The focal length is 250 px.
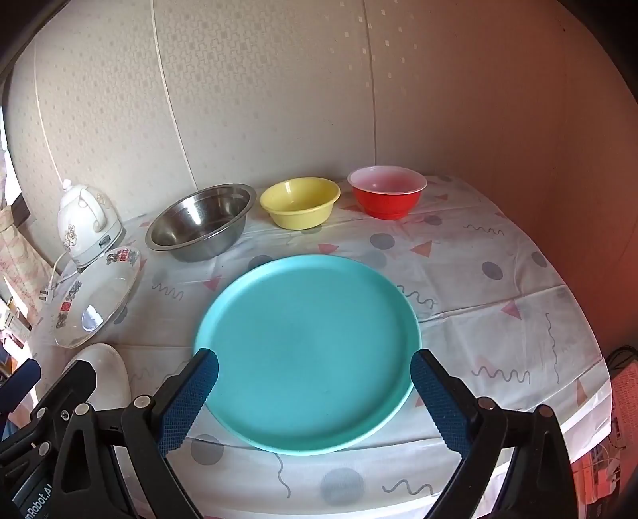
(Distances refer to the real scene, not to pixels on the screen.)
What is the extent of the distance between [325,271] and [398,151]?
0.37 m

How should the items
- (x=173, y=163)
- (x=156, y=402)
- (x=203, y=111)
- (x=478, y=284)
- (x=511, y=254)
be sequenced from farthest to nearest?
(x=173, y=163) > (x=203, y=111) > (x=511, y=254) > (x=478, y=284) > (x=156, y=402)

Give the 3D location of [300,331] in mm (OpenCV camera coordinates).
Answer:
(-13, 48, 222)

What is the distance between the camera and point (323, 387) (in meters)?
0.18

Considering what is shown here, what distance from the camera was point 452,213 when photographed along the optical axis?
1.089ft

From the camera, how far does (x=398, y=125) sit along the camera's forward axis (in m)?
0.42

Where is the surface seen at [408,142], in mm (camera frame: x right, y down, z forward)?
(205, -298, 449)

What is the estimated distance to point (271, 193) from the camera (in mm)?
361

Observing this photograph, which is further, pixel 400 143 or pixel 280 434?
pixel 400 143

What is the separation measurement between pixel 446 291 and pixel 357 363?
4.98 inches

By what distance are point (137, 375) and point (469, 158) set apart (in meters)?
0.76

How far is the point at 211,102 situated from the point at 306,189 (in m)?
0.27

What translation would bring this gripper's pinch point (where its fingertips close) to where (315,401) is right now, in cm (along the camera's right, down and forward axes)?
(0.0, 5.8, 4.5)

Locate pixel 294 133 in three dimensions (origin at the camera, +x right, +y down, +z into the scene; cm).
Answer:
(-4.0, -28.7, 42.1)

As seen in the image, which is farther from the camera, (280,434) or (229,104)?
(229,104)

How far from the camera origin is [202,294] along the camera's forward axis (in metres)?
0.27

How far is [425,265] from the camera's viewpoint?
10.44 inches

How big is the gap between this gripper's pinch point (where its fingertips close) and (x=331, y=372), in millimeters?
74

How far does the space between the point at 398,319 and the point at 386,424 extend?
9.7cm

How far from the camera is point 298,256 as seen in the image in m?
0.28

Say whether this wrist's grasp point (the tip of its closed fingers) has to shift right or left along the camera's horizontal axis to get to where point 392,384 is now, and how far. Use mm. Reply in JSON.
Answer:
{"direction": "right", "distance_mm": 61}

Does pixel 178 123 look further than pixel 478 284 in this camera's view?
Yes

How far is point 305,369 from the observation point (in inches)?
7.68

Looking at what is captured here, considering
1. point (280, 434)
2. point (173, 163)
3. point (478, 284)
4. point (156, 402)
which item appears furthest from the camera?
point (173, 163)

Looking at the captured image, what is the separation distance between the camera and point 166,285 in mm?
290

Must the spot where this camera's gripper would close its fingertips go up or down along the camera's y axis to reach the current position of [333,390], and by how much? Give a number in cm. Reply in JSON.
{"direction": "down", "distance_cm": 5.1}

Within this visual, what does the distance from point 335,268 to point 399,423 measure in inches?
6.85
